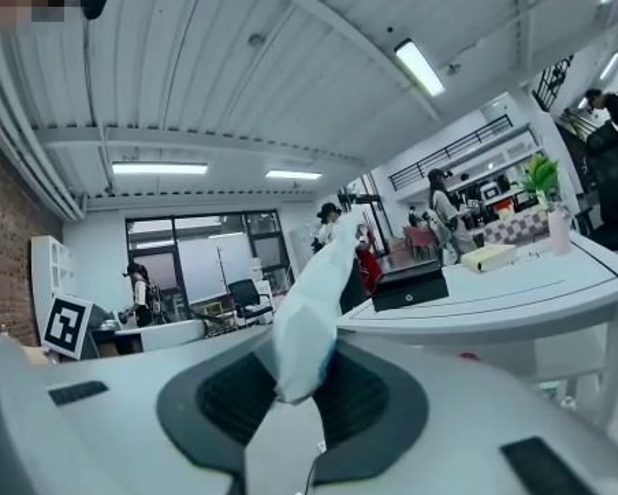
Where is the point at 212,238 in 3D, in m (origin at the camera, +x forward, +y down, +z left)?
(4.306, -0.168, 2.143)

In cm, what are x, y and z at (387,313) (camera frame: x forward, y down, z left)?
(62.6, 21.0, -24.6)

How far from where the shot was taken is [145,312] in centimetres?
194.3

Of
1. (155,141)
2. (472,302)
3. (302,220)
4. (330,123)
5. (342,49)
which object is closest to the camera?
(472,302)

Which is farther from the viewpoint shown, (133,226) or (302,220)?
(302,220)

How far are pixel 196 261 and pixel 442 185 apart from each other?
14.521 feet

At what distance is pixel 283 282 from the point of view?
5.149 meters

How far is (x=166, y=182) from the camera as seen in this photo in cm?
301.7

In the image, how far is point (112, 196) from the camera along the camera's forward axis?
9.078ft

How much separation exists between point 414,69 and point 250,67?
170.3cm

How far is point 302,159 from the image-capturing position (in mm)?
3328

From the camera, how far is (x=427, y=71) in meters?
1.619

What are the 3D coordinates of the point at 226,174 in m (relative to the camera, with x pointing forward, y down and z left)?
(3.482, -1.343, 1.534)

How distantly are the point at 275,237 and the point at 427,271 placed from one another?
476.4 centimetres

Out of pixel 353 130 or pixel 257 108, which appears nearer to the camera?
pixel 257 108

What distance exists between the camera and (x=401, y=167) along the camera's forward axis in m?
6.264

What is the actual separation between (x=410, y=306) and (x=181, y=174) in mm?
3681

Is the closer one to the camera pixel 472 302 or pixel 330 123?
pixel 472 302

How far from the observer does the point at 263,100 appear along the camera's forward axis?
6.626ft

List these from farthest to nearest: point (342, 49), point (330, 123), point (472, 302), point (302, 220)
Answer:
point (302, 220) > point (330, 123) > point (342, 49) > point (472, 302)

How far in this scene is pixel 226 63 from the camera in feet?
4.551

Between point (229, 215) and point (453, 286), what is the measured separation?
4755 mm

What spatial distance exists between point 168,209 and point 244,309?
8.557 feet
